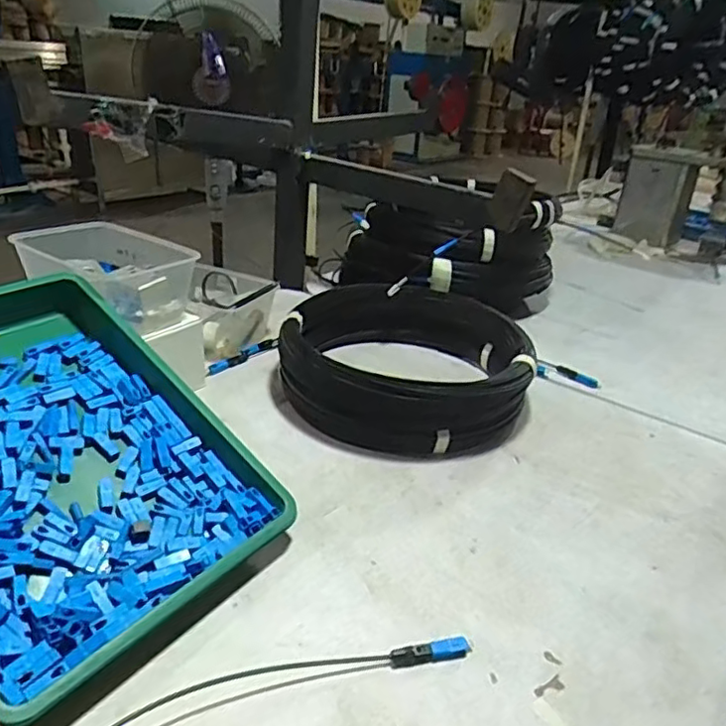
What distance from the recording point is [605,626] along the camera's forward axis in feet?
1.464

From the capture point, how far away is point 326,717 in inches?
14.85

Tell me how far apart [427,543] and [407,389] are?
14.8 centimetres

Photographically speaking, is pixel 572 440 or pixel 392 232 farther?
pixel 392 232

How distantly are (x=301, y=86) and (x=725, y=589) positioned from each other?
798mm

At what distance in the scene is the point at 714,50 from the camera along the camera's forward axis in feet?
6.057

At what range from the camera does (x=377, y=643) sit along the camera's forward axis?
0.423 m

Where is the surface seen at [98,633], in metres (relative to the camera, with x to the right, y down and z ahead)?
(-0.163, 0.167, 0.386)

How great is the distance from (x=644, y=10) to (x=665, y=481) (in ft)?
5.636

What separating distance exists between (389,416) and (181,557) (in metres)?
0.238

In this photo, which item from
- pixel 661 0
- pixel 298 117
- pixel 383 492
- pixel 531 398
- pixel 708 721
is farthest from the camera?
pixel 661 0

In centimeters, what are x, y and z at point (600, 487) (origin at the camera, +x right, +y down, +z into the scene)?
(22.3, 11.7, 58.8)

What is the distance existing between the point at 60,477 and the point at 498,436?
1.354 feet

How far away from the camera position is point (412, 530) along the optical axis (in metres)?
0.526

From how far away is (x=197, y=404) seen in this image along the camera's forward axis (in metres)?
0.528

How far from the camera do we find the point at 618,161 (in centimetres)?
149.0

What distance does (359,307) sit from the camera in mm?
789

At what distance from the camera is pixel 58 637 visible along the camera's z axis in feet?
1.240

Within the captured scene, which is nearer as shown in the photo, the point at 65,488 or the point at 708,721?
the point at 708,721

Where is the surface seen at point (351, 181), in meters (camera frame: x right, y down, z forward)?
(-0.018, -0.285, 0.983)

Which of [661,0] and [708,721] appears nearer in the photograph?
[708,721]

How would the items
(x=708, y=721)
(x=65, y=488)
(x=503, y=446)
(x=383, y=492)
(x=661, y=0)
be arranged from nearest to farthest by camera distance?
(x=708, y=721)
(x=65, y=488)
(x=383, y=492)
(x=503, y=446)
(x=661, y=0)

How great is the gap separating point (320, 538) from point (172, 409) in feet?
0.550
